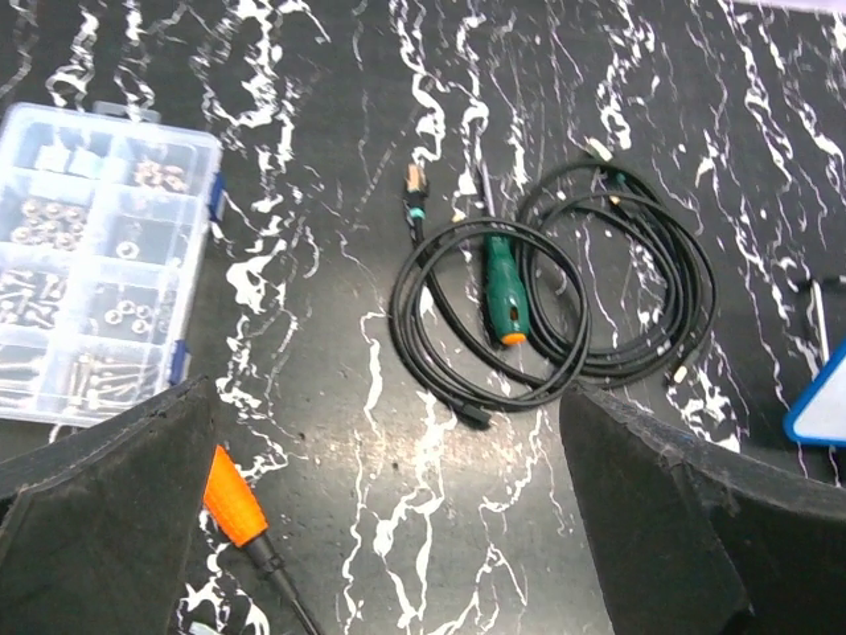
**Gripper needs to go left or right to reach the green-handled screwdriver? Tell me briefly.**
The green-handled screwdriver lies to the gripper's right.

**how far ahead of the gripper tips is the green-handled screwdriver along its axis
Tell me briefly.**
Looking down the gripper's axis, the fingertips are behind the green-handled screwdriver by 18.8 cm.

